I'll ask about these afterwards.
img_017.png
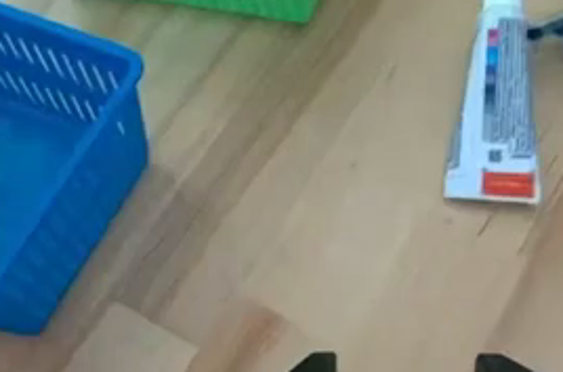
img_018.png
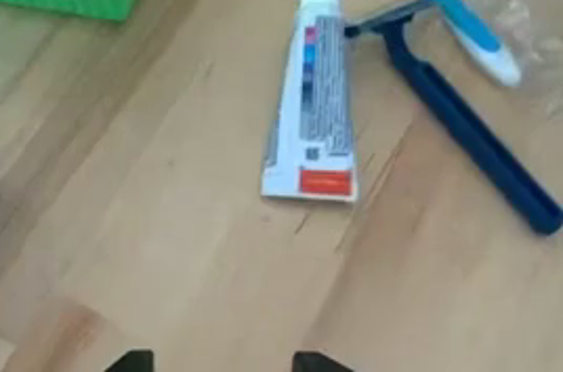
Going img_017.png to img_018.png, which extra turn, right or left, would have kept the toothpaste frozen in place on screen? left
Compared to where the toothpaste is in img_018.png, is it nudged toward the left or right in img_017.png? right
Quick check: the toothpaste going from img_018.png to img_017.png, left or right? right
